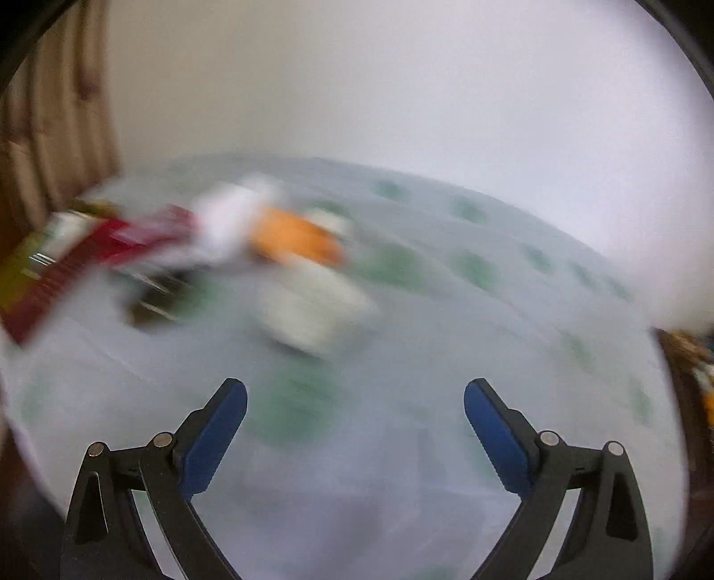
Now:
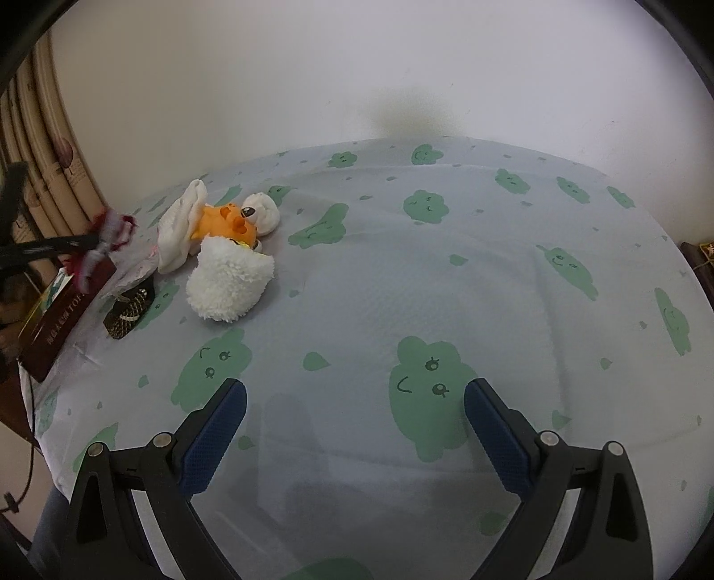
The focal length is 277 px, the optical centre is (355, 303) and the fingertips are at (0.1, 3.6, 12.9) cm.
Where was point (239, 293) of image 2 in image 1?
[327, 327]
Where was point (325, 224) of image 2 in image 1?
[392, 263]
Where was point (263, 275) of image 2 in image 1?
[358, 315]
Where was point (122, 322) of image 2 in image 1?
[152, 314]
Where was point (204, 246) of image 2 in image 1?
[286, 263]
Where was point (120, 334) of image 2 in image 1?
[147, 327]
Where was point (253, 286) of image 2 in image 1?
[345, 324]
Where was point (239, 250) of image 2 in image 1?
[333, 281]
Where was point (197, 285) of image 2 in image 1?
[277, 305]
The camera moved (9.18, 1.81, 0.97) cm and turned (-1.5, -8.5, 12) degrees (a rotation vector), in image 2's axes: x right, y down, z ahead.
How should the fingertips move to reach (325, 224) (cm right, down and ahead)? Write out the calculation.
In image 1: (392, 263)
Lens distortion: small
Without the rotation = (392, 263) rotated by (1.5, 8.5, -12) degrees = (425, 243)
Disparity in x = 425 − 325 = 100 px
Pixels from centre = 425 − 355 = 70 px
Depth = (focal length × move right − pixels from centre × move ahead) / disparity = (277 × 9.18 − 70 × 0.97) / 100 = (2542.86 − 67.9) / 100 = 2474.96 / 100 = 24.7 cm
Right of the camera ≈ -2.7 cm
Down from the camera ≈ -7.3 cm
From the fingertips = (right, down, depth) − fingertips = (-2.7, -7.3, 24.7) − (0.1, 3.6, 12.9) = (-2.8, -10.9, 11.8) cm
Between the fingers? no
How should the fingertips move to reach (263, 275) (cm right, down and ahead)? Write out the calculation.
In image 1: (358, 315)
Lens distortion: small
Without the rotation = (358, 315) rotated by (1.5, 8.5, -12) degrees = (401, 303)
Disparity in x = 401 − 263 = 138 px
Pixels from centre = 401 − 355 = 46 px
Depth = (focal length × move right − pixels from centre × move ahead) / disparity = (277 × 9.18 − 46 × 0.97) / 138 = (2542.86 − 44.62) / 138 = 2498.24 / 138 = 18.1 cm
Right of the camera ≈ -6.2 cm
Down from the camera ≈ -1.9 cm
From the fingertips = (right, down, depth) − fingertips = (-6.2, -1.9, 18.1) − (0.1, 3.6, 12.9) = (-6.3, -5.5, 5.2) cm
Between the fingers? no
